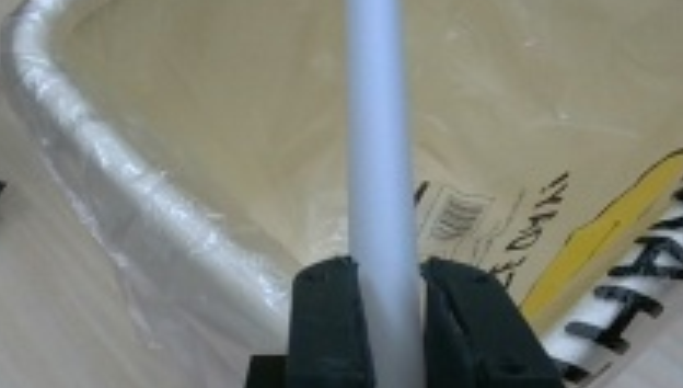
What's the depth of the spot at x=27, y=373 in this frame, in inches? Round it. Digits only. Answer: 11
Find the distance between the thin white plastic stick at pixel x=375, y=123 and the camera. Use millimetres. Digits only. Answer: 129
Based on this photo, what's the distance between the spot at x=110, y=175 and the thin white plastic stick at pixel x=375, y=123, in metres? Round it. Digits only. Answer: 0.06
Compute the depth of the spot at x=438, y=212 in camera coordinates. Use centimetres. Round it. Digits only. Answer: 31
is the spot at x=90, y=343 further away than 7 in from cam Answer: yes
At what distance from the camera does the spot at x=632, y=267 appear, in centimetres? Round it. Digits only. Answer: 14
